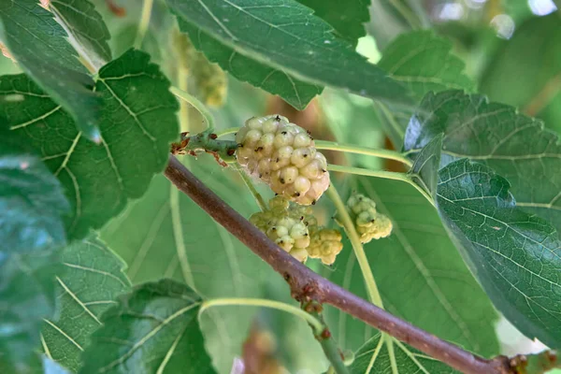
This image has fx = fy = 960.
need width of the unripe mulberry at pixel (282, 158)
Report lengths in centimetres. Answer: 1.2 centimetres
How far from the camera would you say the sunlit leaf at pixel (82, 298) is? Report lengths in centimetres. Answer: 19.1 centimetres
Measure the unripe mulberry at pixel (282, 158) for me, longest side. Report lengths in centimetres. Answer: 1.8 centimetres
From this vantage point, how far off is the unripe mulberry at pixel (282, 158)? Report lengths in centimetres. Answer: 17.0 centimetres
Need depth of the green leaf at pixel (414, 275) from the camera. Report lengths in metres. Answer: 0.224 metres
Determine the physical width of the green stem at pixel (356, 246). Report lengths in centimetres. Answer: 0.2 centimetres
